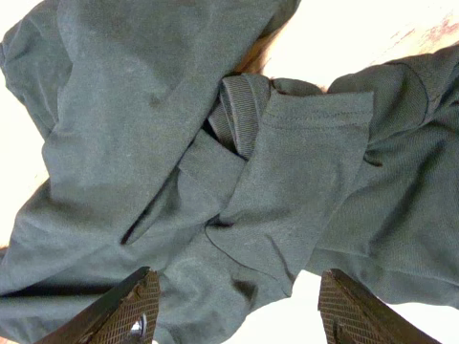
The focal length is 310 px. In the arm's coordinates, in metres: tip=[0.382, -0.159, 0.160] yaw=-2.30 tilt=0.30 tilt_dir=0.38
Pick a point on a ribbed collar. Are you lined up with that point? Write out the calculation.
Ribbed collar: pixel (240, 109)
Where the gripper would land: (283, 183)
Gap right in the image: about -0.027 m
Gap up in the image: about 0.043 m
Image right, in the arm's axes = (cos(yaw), sin(yaw)) = (cos(-2.30), sin(-2.30)) = (-0.666, -0.746)
Image up, in the arm's axes = (-sin(yaw), cos(yaw)) = (0.746, -0.666)
Move = gap right * image right + gap up * image up = -0.027 * (-0.666, -0.746) + 0.043 * (0.746, -0.666) = (0.050, -0.008) m
Target = tip + move = (0.382, -0.159) + (0.050, -0.008) = (0.432, -0.167) m
Distance to move = sqrt(0.050^2 + (-0.008)^2) = 0.051 m
Lined up (within 0.02 m)? 0.051 >= 0.02, so no
